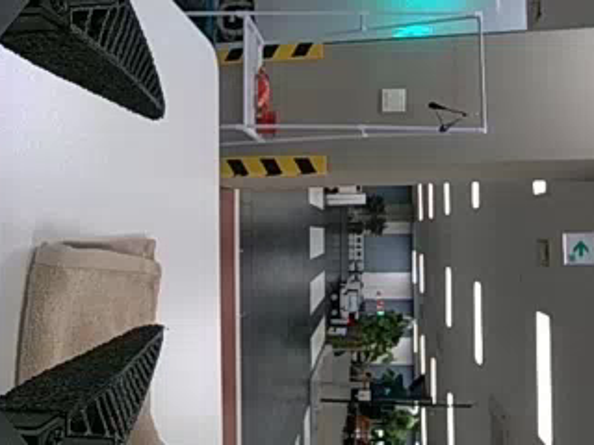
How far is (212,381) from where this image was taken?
0.594m

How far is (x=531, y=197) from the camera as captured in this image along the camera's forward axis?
4.004 metres

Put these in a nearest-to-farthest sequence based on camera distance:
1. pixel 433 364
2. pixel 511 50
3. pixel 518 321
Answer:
pixel 511 50
pixel 518 321
pixel 433 364

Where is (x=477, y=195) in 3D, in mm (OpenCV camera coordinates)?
(2809, -417, 6032)

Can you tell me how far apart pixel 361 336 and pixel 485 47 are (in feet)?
24.545

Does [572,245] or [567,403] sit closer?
[572,245]

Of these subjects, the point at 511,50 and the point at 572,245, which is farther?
the point at 572,245

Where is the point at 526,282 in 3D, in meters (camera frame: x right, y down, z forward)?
(2.499, 0.658, 4.195)

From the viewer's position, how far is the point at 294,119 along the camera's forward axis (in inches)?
85.97

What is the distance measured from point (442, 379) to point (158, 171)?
30.374ft

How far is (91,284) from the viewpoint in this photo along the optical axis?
33.7 centimetres

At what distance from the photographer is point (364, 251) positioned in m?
9.890

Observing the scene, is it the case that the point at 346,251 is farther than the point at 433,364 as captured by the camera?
Yes

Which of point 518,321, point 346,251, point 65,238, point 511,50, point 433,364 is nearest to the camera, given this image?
point 65,238

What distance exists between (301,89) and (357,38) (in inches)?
16.29

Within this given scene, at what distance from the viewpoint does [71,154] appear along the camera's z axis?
337 mm

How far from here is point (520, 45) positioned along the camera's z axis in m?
1.970

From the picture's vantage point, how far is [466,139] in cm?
200.3

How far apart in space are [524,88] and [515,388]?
155.23 inches

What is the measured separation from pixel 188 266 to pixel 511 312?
5.037 m

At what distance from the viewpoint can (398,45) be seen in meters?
2.092

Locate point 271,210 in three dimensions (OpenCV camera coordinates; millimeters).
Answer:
(-266, -134, 4484)

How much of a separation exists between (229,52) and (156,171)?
201.4 centimetres
